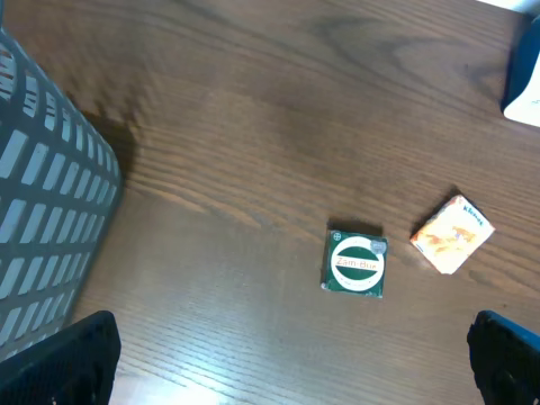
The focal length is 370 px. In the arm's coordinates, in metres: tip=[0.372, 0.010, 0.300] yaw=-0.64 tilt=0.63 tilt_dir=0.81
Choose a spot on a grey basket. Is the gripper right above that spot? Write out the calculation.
Grey basket: at (24, 174)
Spot straight below the gripper: (264, 281)
Gap right in the image ≈ -0.142 m
Gap up in the image ≈ 0.068 m
Image right, in the arm's axes = (cos(yaw), sin(yaw)) = (cos(-0.64), sin(-0.64)) = (0.802, -0.597)
Image up, in the arm's axes = (-sin(yaw), cos(yaw)) = (0.597, 0.802)
Move = gap right · image right + gap up · image up = -0.142 · (0.802, -0.597) + 0.068 · (0.597, 0.802) = (-0.073, 0.139) m
Goal = tip + move = (0.372, 0.010) + (-0.073, 0.139) = (0.299, 0.149) m
Length of the move = √((-0.073)² + 0.139²) = 0.157 m
Lined up (within 0.02 m)? 0.157 ≥ 0.02, so no
